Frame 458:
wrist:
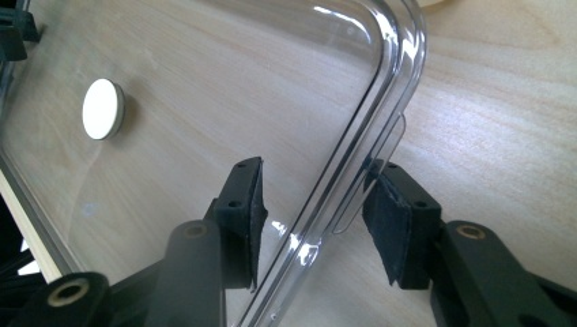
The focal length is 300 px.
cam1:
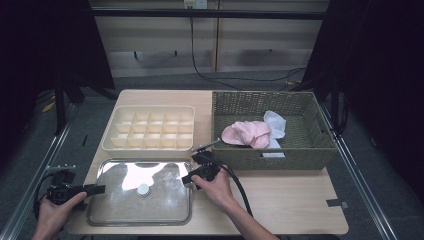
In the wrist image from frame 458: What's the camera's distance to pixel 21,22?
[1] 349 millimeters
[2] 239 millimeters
[2] 239 millimeters
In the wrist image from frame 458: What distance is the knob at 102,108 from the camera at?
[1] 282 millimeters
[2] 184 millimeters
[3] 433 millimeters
[2] 184 millimeters
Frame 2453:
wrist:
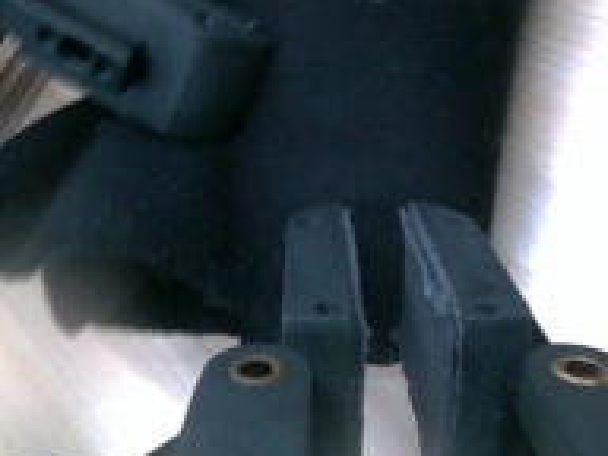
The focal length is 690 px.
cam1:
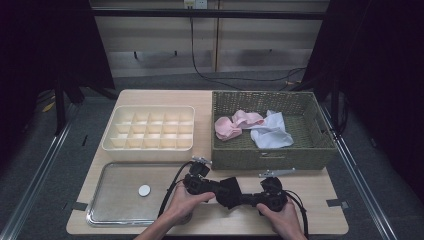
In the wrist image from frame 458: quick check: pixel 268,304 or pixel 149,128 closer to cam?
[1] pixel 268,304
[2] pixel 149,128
[1] pixel 268,304
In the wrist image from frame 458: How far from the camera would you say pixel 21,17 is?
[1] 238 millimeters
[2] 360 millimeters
[1] 238 millimeters
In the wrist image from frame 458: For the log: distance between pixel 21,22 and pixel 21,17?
4 millimeters
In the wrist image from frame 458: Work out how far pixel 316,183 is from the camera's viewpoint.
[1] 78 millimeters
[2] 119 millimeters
[2] 119 millimeters
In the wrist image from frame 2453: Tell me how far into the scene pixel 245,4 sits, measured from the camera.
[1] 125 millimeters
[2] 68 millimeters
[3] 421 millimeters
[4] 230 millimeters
[1] 125 millimeters
